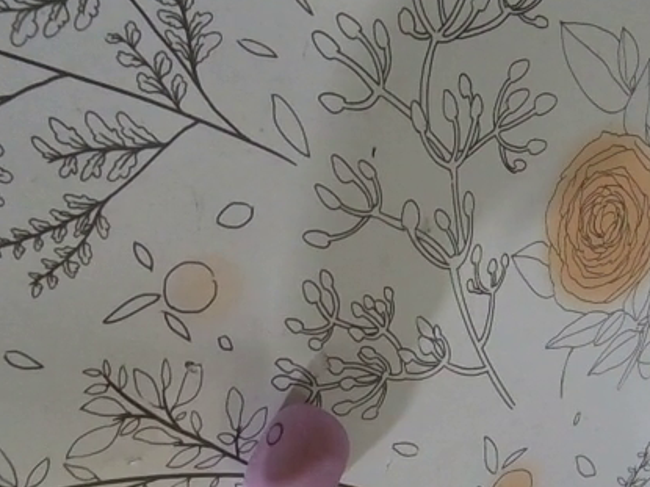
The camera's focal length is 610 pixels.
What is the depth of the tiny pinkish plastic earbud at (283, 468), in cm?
10.6
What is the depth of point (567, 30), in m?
0.120
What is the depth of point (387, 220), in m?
0.112
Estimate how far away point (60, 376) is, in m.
0.094
